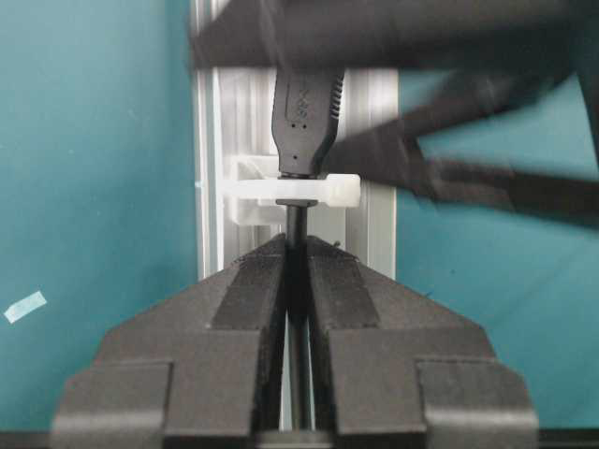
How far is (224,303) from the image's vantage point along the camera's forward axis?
9.9 cm

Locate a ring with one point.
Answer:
[295, 192]

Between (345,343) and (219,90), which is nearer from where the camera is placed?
(345,343)

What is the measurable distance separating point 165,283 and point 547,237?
15.8 cm

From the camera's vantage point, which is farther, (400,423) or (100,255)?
(100,255)

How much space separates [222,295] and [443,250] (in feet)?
0.486

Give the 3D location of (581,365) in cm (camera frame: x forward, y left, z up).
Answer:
(27.0, -12.7, -5.9)

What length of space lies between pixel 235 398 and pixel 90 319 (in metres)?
0.132

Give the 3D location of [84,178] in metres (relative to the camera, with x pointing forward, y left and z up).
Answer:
(0.184, 0.064, 0.017)

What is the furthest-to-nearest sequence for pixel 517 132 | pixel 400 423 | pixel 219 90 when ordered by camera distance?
pixel 517 132 → pixel 219 90 → pixel 400 423

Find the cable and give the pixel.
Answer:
(297,225)

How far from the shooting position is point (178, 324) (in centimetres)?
8.7

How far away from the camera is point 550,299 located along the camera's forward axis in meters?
0.258

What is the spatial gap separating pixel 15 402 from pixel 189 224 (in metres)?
0.076

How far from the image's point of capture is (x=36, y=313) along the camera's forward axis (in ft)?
0.603

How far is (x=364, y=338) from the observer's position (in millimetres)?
82

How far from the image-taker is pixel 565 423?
27.1cm

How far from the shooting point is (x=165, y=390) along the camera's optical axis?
71 millimetres

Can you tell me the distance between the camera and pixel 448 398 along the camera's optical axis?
0.232 feet

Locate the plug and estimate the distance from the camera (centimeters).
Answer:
[306, 116], 15.1 centimeters
